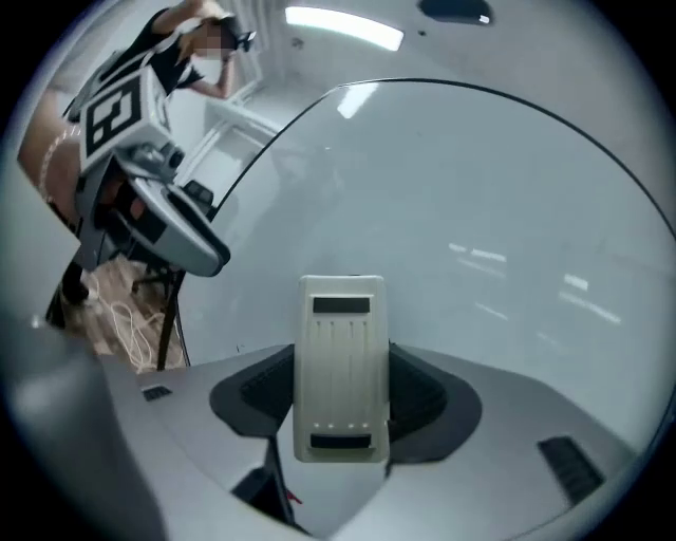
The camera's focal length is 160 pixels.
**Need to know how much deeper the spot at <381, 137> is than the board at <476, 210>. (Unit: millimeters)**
75 millimetres

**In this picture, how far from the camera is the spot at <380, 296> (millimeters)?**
89 millimetres

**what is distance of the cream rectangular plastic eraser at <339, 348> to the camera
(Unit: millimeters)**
79 millimetres

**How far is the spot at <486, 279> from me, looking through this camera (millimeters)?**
109 millimetres

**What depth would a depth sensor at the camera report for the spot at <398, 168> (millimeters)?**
173 millimetres

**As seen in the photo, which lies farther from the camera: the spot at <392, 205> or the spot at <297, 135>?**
the spot at <297, 135>

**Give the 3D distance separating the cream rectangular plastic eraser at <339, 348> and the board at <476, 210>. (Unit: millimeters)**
175 millimetres

